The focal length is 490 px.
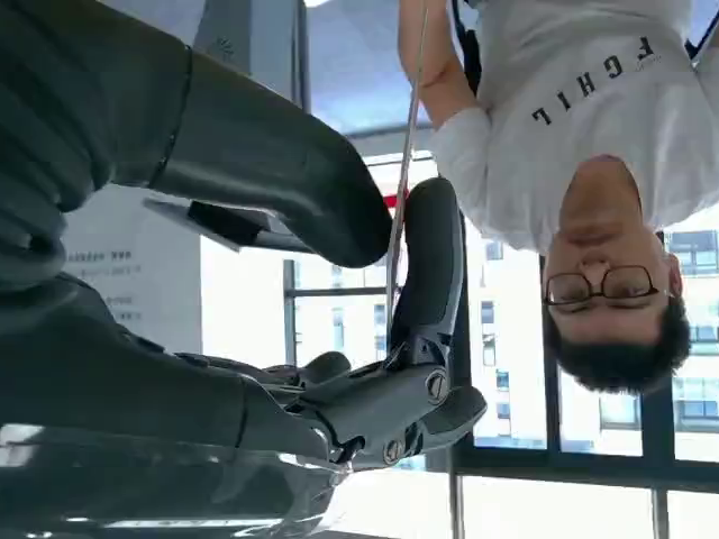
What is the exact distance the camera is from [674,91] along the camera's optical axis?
0.678 meters

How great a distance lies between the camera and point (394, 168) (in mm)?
3376

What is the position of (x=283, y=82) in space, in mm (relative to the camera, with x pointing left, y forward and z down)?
(212, 1403, -531)

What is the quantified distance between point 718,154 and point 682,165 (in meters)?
0.051

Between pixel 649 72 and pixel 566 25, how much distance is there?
14.7 cm

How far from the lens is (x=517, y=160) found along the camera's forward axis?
752mm

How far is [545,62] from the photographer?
0.751 meters

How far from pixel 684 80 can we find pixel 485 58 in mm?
319

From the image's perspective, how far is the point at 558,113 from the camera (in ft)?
2.412

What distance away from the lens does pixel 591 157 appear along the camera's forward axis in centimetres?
71.3

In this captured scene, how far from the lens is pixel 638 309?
1.783 ft

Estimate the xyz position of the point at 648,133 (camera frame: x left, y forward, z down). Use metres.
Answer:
(-0.431, 0.687, -0.204)

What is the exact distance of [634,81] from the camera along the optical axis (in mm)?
701

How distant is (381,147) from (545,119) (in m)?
2.720
